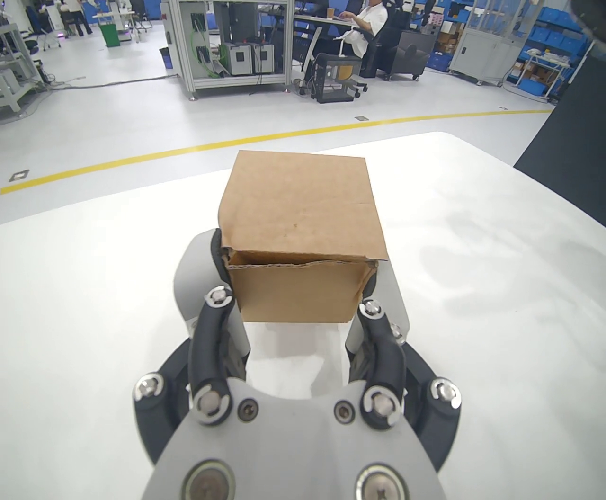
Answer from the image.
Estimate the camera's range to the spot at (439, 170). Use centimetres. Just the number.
39.3
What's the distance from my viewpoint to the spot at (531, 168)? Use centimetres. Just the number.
77.0
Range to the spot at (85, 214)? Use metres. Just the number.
0.275
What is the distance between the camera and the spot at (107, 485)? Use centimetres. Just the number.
12.1
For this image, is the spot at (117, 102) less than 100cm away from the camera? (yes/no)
no
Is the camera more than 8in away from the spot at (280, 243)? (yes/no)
no
